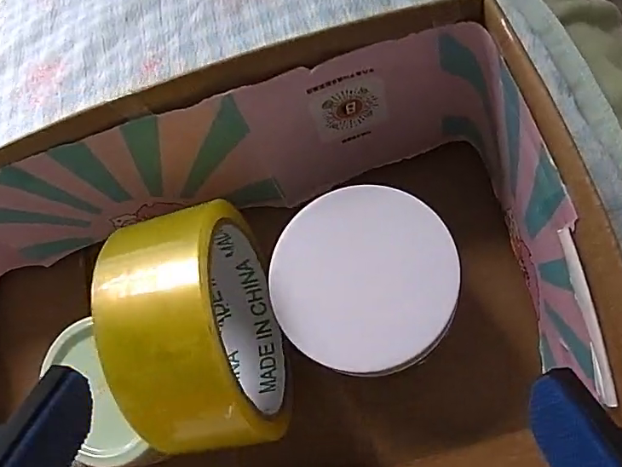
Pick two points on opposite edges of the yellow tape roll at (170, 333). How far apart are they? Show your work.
Physical span ≈ 8.4 cm
Edge pixels: (156, 217), (217, 449)
Span in pixels = √((217 - 156)² + (449 - 217)²) = 240 px
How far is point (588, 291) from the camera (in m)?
0.133
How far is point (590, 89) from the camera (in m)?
0.237
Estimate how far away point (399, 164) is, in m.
0.245
